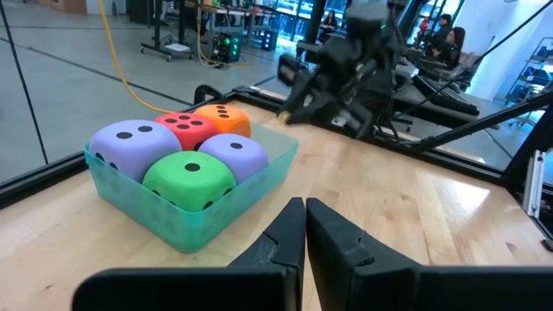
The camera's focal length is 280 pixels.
(1) Is distance camera to the spot at (312, 118) smaller than 66 centimetres?
Solution: yes
(2) Would you say the spot at (121, 136) lies more than 14 centimetres from where the camera is?
Solution: yes
(3) Which of the spot at (440, 88) or the tray at (186, 226) is the shorter distance from the camera?
Solution: tray at (186, 226)
(4) Straight-line distance, the spot at (440, 88) to the tray at (186, 226)? Answer in centimetres. Just the number.
Solution: 114.1
(5) Answer this for the image: the spot at (409, 198) closer to the camera than the spot at (150, 53)?
Solution: yes
